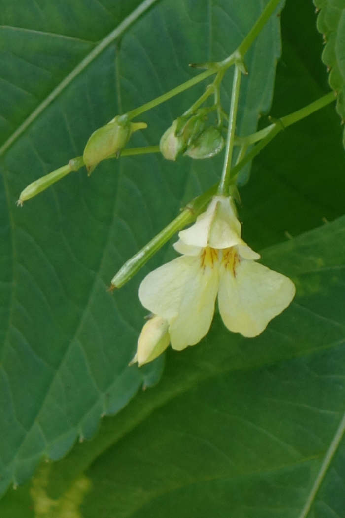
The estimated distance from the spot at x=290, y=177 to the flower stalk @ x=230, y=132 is 2 cm.
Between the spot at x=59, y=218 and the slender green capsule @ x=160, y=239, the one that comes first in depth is the slender green capsule @ x=160, y=239.
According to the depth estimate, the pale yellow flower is 7 cm from the camera.
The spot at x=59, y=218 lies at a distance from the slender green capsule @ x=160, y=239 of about 2 cm.
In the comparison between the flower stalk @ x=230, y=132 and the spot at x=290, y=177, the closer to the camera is the flower stalk @ x=230, y=132.
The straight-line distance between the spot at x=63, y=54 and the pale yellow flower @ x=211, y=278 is 3 cm.
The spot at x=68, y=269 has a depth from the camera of 9 cm.
